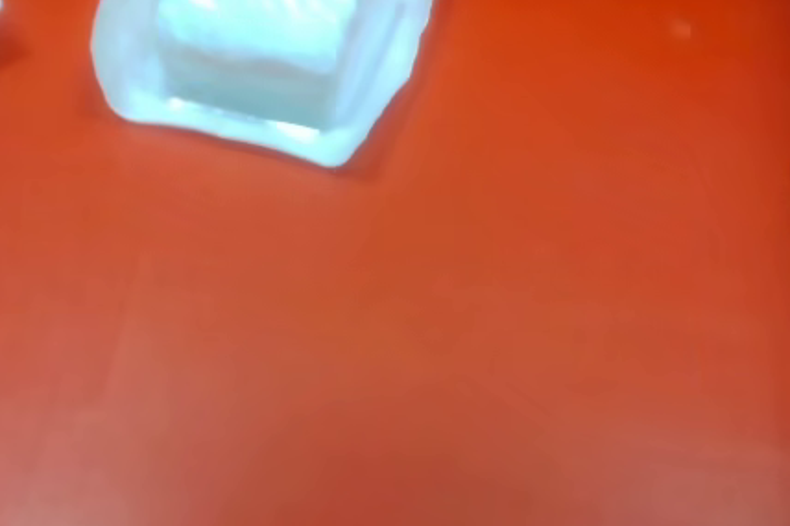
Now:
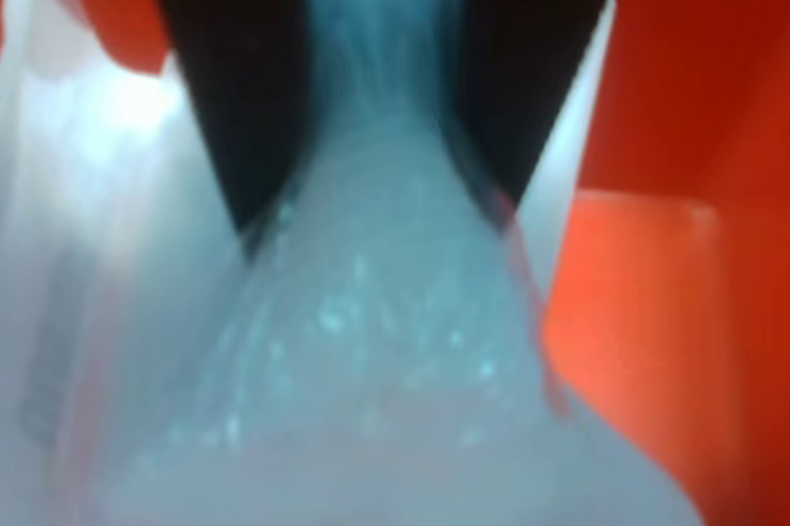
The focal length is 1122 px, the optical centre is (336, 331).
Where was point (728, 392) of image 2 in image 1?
out of view
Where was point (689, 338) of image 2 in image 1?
out of view
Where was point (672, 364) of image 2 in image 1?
out of view
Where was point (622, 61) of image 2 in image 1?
out of view
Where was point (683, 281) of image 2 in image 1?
out of view
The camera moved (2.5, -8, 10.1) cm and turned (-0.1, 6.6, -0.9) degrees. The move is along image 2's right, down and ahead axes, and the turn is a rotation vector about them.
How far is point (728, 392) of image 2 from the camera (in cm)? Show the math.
Same point in image 1: out of view, so can't triangulate
Depth by eye ≈ 20.0 cm
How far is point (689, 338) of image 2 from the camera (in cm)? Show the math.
Same point in image 1: out of view, so can't triangulate
Depth by eye ≈ 20.6 cm
